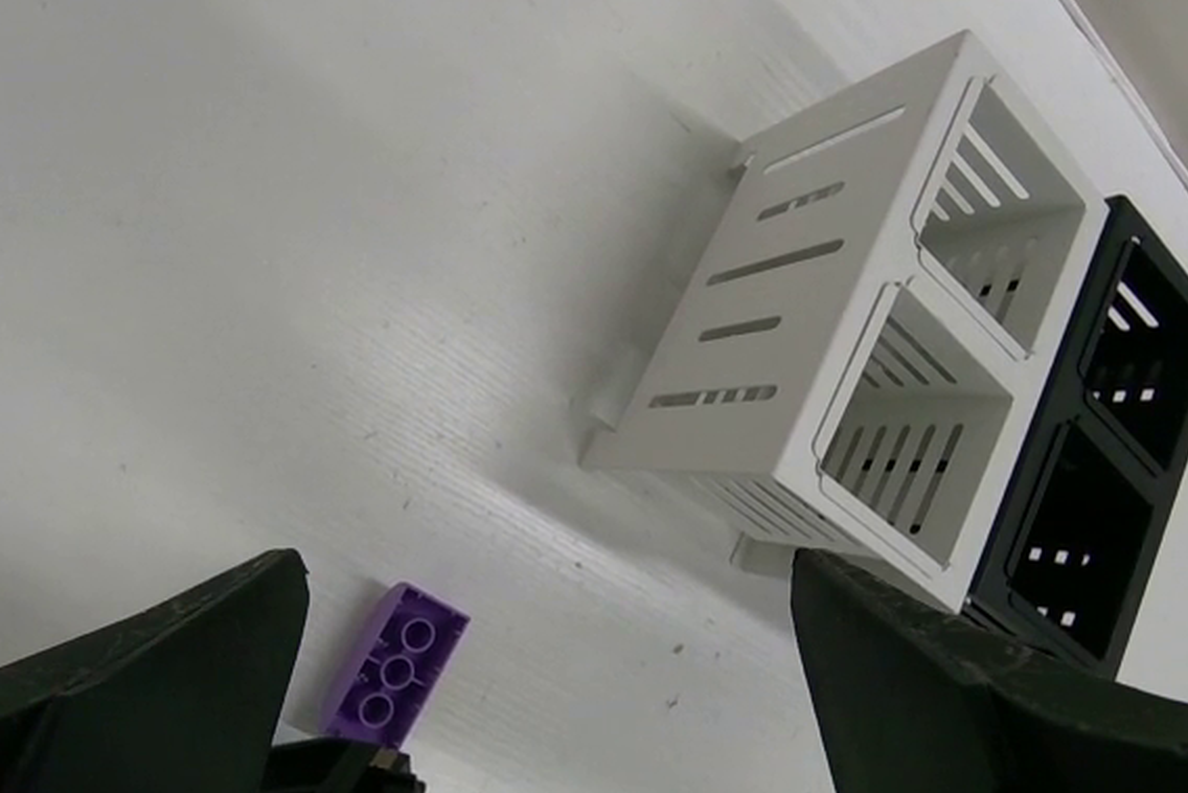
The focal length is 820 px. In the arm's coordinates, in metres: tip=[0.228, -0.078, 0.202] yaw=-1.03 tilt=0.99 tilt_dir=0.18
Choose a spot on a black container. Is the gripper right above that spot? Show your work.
Black container: at (1074, 545)
Going straight down, the gripper lands at: (326, 525)
Error right in the picture ≈ 0.320 m
Error up in the picture ≈ -0.015 m
Picture right, in the arm's axes = (cos(yaw), sin(yaw)) = (cos(-1.03), sin(-1.03)) = (0.515, -0.857)
Picture up, in the arm's axes = (-sin(yaw), cos(yaw)) = (0.857, 0.515)
Move = error right · picture right + error up · picture up = 0.320 · (0.515, -0.857) + (-0.015) · (0.857, 0.515) = (0.152, -0.282) m
New position = tip + move = (0.228, -0.078) + (0.152, -0.282) = (0.380, -0.360) m
Length of the move = √(0.152² + (-0.282)²) = 0.320 m
Lined up (within 0.02 m)? 0.320 ≥ 0.02, so no
